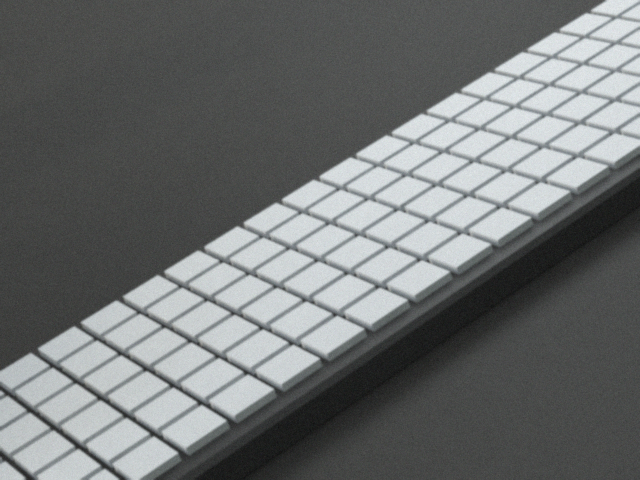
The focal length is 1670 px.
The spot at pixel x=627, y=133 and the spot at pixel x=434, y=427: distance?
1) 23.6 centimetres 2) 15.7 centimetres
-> 2
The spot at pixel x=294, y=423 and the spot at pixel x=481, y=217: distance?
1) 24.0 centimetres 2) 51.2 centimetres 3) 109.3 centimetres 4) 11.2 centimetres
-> 4
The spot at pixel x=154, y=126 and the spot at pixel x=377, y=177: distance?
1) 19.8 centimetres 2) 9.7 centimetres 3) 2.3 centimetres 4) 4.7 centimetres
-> 1
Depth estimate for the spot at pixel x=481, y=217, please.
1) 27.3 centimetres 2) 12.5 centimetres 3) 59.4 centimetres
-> 3
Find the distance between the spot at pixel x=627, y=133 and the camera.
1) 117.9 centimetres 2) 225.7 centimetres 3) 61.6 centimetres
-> 3
